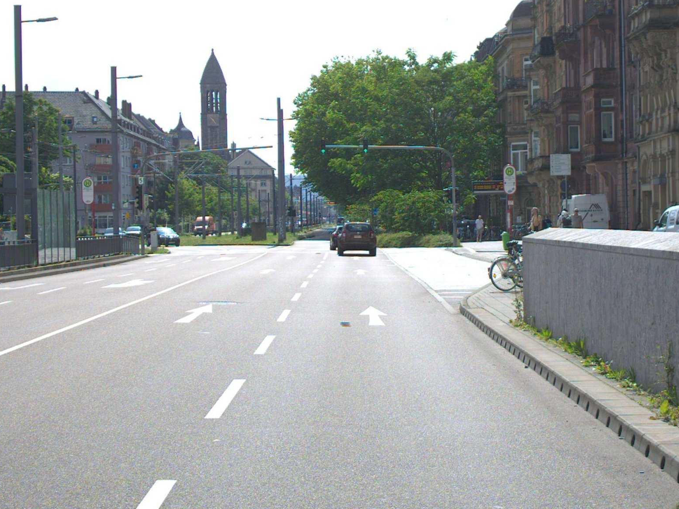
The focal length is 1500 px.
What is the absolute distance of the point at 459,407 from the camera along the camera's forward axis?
12.8 m

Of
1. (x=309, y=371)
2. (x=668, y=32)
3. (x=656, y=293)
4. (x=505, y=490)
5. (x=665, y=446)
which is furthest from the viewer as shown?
(x=668, y=32)

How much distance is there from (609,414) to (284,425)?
8.58 ft

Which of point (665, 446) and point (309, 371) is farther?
point (309, 371)

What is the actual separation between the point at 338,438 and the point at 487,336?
34.5ft

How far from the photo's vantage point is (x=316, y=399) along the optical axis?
43.8 feet

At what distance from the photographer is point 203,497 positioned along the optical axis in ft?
27.9

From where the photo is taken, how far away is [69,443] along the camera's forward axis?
1060 cm

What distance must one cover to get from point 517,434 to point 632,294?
10.7 feet

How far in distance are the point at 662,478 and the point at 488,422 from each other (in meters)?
2.81

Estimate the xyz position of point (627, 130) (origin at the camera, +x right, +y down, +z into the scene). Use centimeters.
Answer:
(1414, -605, 7376)

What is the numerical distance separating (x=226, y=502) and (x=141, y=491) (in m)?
0.65

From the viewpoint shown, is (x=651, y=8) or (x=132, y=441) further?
(x=651, y=8)

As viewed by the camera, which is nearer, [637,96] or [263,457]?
[263,457]

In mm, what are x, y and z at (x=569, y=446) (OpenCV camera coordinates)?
(1624, 1352, 10614)

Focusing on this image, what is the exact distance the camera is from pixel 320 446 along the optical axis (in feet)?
34.8

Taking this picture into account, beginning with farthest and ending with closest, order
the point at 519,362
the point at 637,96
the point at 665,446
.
the point at 637,96 → the point at 519,362 → the point at 665,446

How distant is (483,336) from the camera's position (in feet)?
68.7

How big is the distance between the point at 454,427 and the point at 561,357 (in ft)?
16.2

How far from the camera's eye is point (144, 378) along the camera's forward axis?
1507cm

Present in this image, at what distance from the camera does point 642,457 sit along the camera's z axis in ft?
32.9

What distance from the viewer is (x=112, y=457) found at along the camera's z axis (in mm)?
9951

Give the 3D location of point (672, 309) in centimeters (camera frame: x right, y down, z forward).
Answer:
(271, 44, 1225)
